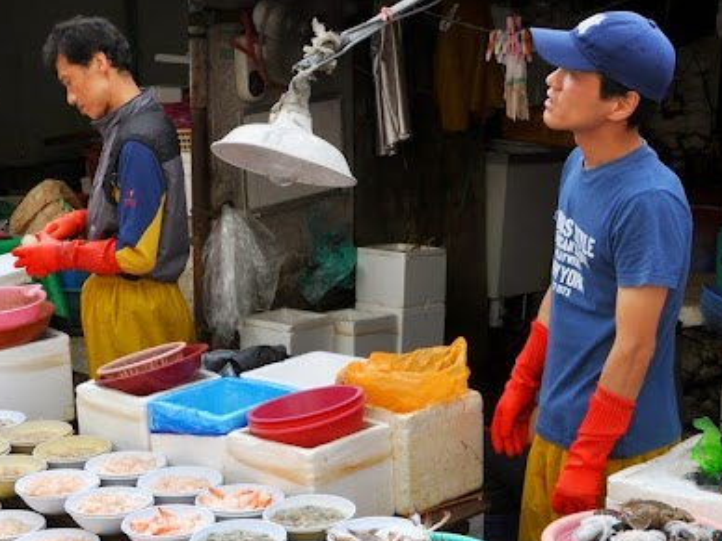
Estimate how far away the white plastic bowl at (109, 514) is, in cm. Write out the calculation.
Edge pixels: (64, 508), (153, 502)
Real size ≈ 29.6 cm
Size in pixels = √((153 − 64)² + (508 − 502)²) = 89 px
Focal length ≈ 1250 px
Depth = focal length × real size / size in pixels = 1250 × 29.6 / 89 = 415.7 cm
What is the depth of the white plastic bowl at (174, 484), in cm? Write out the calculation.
Edge pixels: (137, 482), (219, 484)
Real size ≈ 29.3 cm
Size in pixels = √((219 − 137)² + (484 − 482)²) = 82 px
Depth = focal length × real size / size in pixels = 1250 × 29.3 / 82 = 446.6 cm
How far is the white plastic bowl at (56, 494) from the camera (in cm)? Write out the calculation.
Edge pixels: (15, 490), (99, 482)
Real size ≈ 30.7 cm
Size in pixels = √((99 − 15)² + (490 − 482)²) = 84 px
Depth = focal length × real size / size in pixels = 1250 × 30.7 / 84 = 456.8 cm
